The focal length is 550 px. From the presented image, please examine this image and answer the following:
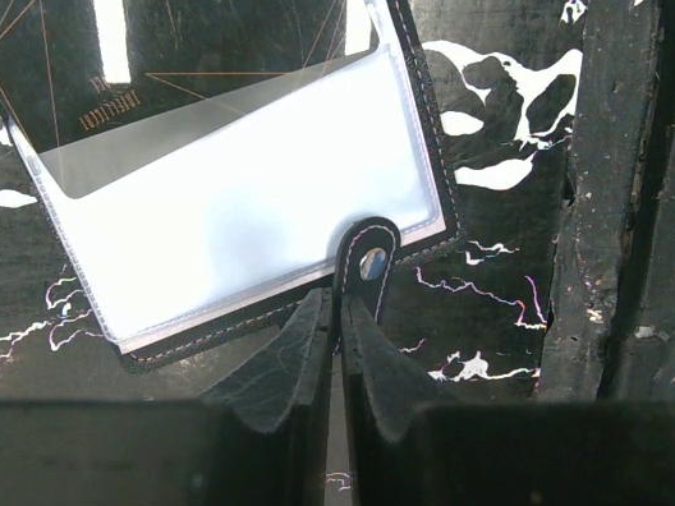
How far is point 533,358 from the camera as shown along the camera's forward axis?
0.592 ft

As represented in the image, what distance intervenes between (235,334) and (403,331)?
2.02 inches

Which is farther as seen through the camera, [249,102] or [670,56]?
[670,56]

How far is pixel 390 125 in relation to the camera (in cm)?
14.2

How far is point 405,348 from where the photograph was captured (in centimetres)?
17.3

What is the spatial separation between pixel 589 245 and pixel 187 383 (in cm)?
13.5

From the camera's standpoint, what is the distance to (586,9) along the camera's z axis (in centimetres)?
14.4

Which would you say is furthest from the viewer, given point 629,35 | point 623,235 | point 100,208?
point 623,235

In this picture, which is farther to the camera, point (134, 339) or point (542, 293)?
point (542, 293)

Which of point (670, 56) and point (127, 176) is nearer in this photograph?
point (127, 176)

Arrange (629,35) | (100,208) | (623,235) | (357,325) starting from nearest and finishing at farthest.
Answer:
(357,325) < (100,208) < (629,35) < (623,235)

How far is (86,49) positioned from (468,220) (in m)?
0.109

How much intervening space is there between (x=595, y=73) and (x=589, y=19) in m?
0.015

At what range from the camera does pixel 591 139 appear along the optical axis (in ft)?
0.548

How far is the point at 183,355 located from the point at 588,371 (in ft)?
0.459

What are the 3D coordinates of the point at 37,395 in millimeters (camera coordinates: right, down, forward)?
(-88, 42, 163)

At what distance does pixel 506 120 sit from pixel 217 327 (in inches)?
3.87

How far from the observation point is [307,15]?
0.420 ft

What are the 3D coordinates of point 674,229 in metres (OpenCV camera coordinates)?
(0.109, -0.008, 0.176)

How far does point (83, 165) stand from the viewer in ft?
0.433

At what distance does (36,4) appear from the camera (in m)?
0.119

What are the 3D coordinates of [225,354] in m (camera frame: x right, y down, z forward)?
(-0.033, 0.030, 0.166)

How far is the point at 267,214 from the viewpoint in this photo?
14.4 cm
